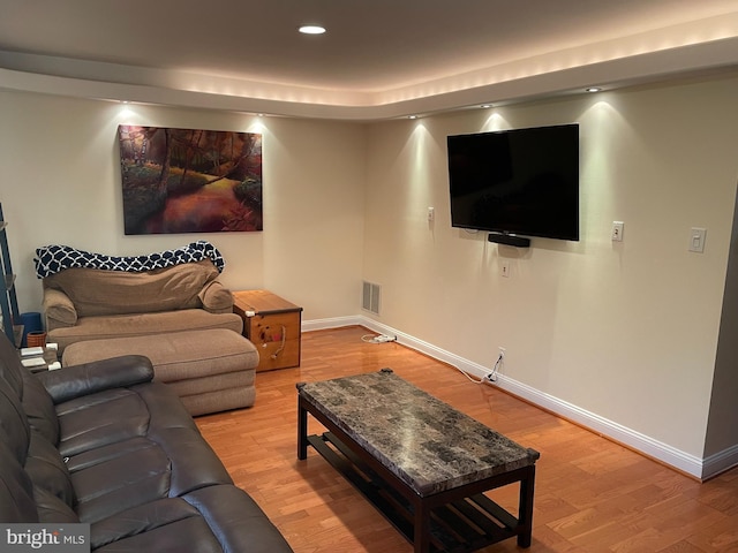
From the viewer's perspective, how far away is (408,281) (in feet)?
17.3

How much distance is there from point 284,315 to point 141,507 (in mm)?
2727

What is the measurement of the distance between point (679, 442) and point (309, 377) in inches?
100

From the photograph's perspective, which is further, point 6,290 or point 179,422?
point 6,290

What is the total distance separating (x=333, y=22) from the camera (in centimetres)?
297

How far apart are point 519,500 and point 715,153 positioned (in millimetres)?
1979

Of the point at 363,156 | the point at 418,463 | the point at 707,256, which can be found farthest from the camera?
the point at 363,156

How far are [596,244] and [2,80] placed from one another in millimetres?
4040

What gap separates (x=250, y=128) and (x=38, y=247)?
1.98 m

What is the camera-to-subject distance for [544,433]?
3568 millimetres

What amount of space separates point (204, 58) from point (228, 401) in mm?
2364

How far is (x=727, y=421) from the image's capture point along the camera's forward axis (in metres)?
3.12

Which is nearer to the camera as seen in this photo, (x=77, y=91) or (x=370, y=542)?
(x=370, y=542)

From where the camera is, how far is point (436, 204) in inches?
190

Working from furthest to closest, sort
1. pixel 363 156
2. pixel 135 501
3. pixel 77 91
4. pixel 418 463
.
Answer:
pixel 363 156 > pixel 77 91 > pixel 418 463 > pixel 135 501

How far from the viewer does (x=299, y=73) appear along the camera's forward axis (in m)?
4.42

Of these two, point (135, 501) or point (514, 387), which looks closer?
point (135, 501)

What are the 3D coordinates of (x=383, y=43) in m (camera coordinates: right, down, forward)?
(0.09, -1.39, 3.39)

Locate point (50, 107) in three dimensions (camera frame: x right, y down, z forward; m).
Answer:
(-2.41, -1.28, 4.31)

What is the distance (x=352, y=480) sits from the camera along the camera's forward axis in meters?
2.77

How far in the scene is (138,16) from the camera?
296 centimetres

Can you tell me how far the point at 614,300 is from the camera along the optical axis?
135 inches

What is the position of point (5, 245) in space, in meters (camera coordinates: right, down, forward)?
(-2.44, -0.20, 3.82)
